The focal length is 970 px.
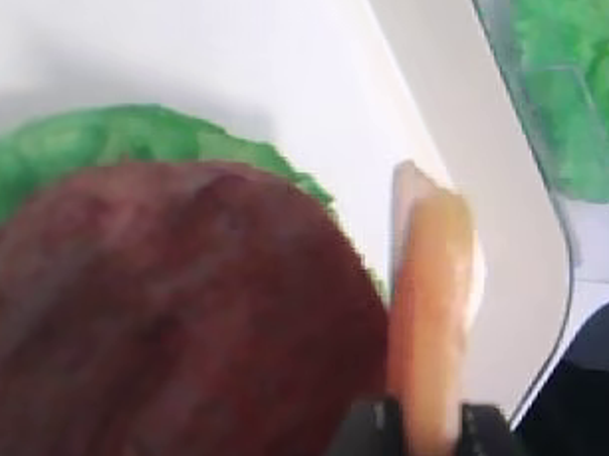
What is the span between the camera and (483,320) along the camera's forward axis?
27.8cm

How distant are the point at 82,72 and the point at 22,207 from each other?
4.8 centimetres

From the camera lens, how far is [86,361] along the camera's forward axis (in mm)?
146

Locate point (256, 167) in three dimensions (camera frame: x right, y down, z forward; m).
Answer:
(-0.008, -0.010, 0.168)

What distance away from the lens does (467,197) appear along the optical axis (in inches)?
10.50

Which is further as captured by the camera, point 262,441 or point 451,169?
point 451,169

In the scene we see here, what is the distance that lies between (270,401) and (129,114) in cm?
5.5

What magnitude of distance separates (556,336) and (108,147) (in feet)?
0.50

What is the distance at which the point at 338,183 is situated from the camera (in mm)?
237

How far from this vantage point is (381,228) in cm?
24.9

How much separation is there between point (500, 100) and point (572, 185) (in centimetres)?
6.1

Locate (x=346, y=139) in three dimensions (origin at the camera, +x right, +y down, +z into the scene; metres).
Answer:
(0.010, -0.022, 0.238)

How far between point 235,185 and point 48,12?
2.10 inches

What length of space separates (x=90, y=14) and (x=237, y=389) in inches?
3.07

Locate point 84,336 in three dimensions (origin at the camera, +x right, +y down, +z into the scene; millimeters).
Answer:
(-31, 16, 145)

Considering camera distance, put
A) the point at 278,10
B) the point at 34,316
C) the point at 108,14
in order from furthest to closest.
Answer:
the point at 278,10
the point at 108,14
the point at 34,316

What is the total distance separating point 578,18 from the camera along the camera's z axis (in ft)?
0.89

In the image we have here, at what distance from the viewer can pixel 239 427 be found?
0.531 ft

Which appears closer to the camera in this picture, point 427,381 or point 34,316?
point 427,381

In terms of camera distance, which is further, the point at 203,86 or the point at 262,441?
the point at 203,86

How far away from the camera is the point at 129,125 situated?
17.1 cm

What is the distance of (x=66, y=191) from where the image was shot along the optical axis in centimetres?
14.7

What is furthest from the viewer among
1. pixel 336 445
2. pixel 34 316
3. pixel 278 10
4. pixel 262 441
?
pixel 278 10
